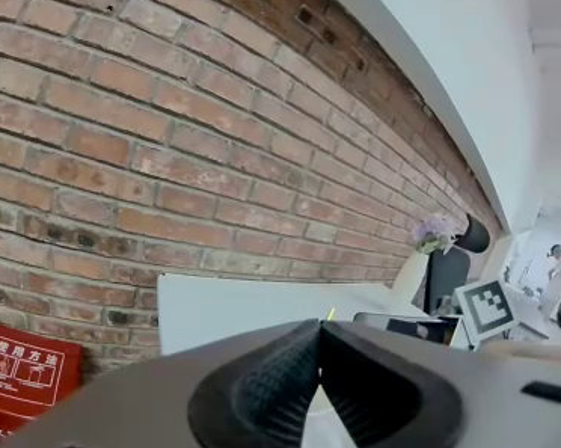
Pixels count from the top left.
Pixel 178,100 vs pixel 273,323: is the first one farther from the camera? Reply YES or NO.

NO

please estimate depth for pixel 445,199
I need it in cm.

~95.9 centimetres

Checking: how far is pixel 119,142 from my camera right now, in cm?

~36.1 centimetres

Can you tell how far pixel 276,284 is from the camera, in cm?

~62.2 centimetres

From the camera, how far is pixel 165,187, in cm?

~42.4 centimetres

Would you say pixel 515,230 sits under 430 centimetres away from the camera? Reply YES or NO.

YES

